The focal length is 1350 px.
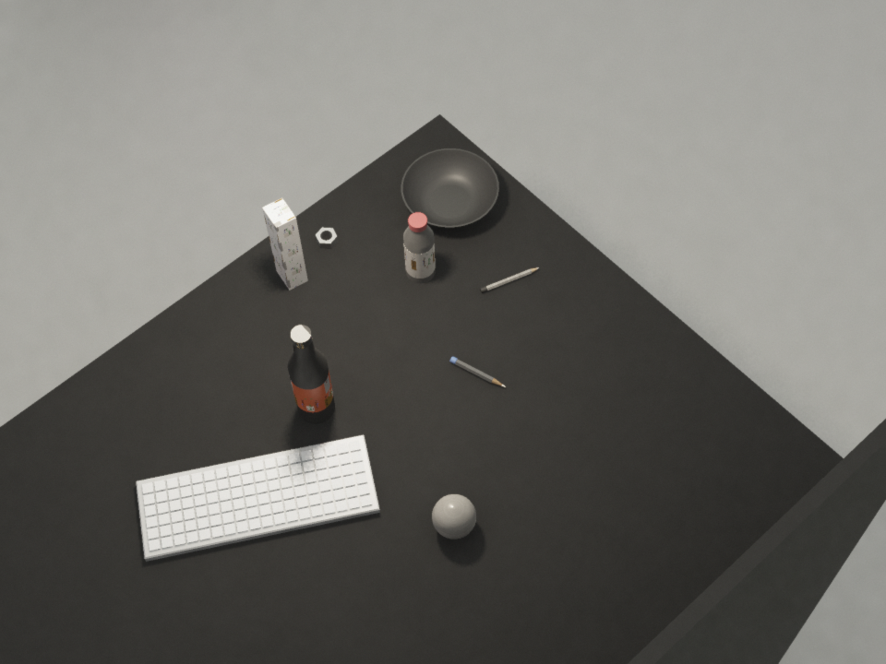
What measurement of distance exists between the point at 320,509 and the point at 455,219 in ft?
1.908

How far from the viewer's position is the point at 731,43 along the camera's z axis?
3.716 meters

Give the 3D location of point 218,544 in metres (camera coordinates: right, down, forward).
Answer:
(-0.338, 0.320, 2.037)

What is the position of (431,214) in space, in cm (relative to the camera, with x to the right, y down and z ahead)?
(-2.0, -20.4, 234.6)

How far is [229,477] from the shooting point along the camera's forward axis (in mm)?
2088

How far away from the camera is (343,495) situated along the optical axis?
81.32 inches

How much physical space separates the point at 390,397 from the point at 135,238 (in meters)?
1.469

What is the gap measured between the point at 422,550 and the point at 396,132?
1766 millimetres

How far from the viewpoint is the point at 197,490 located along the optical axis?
2.074 metres

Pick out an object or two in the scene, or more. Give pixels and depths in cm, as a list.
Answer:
- bottle (419, 249): 219.2 cm
- box (285, 243): 216.6 cm

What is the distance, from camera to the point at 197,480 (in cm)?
208.2

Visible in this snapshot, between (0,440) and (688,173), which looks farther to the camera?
(688,173)

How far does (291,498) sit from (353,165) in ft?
5.284

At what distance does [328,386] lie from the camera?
2.078 m

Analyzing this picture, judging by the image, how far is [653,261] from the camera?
132.12 inches

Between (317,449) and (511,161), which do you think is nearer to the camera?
(317,449)

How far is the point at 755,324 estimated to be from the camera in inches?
128.30
